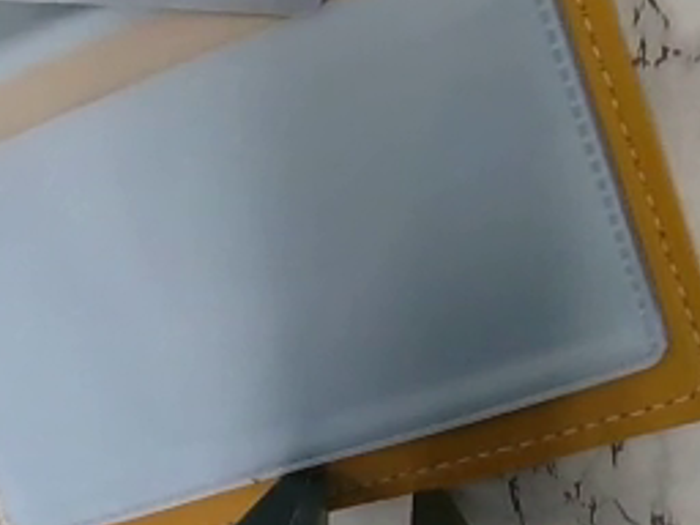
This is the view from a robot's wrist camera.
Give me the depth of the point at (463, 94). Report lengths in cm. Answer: roughly 12.1 cm
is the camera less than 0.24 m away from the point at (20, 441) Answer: yes
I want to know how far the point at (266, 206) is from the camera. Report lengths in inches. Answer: roughly 5.1 in
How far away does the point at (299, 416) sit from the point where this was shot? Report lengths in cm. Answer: roughly 13.7 cm
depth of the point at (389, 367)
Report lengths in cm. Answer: roughly 13.3 cm
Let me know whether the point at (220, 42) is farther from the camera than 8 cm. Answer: yes
